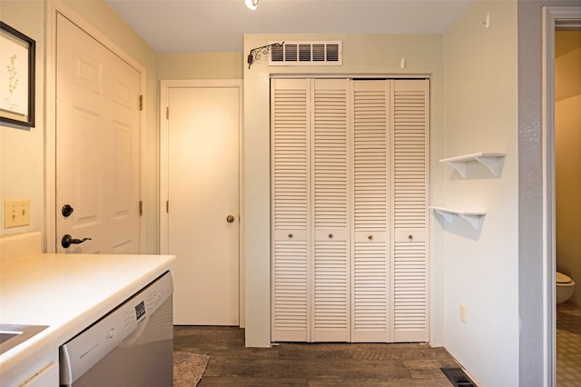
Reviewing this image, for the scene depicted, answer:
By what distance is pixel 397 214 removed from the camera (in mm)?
2203

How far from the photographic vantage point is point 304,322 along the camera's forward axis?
221 centimetres

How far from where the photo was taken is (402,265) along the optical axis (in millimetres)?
2203

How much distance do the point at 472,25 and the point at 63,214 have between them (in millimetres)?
2644

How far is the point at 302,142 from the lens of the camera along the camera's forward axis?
87.0 inches

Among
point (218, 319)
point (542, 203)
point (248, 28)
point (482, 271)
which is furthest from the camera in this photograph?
point (218, 319)

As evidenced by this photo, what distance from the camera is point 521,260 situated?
1.45 metres

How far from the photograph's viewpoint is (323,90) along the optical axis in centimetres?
221

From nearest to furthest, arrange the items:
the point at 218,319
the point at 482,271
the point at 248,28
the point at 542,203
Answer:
the point at 542,203 → the point at 482,271 → the point at 248,28 → the point at 218,319

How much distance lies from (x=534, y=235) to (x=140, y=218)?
253 cm

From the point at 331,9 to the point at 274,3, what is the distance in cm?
38

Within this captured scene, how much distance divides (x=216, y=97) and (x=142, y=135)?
70cm

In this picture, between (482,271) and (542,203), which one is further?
(482,271)

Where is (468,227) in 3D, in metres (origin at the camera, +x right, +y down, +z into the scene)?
(1.16, 0.22, 1.86)

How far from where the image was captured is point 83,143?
1.63 m

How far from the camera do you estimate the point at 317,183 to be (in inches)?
87.1

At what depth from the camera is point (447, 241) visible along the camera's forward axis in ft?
7.01

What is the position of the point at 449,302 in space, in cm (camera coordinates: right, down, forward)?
(118, 81, 211)

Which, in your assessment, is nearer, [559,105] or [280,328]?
[280,328]

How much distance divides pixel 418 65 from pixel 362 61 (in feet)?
1.41

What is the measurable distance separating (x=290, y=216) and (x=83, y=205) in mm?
1326

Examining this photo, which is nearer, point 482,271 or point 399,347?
point 482,271

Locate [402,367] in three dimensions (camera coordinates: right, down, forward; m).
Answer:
(0.76, 1.18, 1.92)
